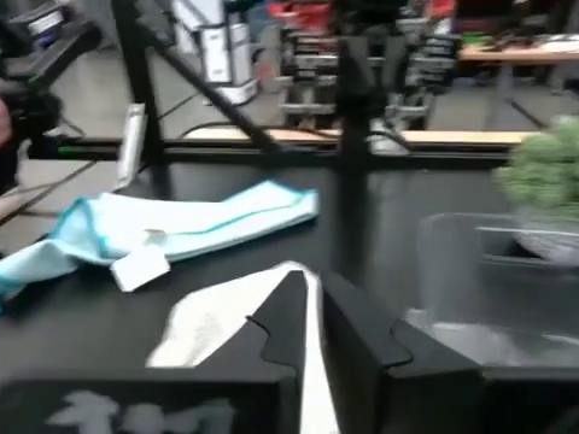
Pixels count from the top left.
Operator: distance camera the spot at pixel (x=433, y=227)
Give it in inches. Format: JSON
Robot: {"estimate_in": 11.9}
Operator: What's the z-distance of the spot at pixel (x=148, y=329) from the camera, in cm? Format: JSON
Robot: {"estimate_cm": 35.4}
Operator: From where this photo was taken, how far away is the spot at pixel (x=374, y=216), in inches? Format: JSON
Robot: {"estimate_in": 20.4}
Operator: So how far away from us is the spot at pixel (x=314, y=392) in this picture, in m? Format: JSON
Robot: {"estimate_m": 0.277}
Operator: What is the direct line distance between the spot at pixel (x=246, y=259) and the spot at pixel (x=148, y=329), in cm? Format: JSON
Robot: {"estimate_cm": 13.3}
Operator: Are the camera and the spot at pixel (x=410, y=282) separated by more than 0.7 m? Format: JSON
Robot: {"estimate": false}
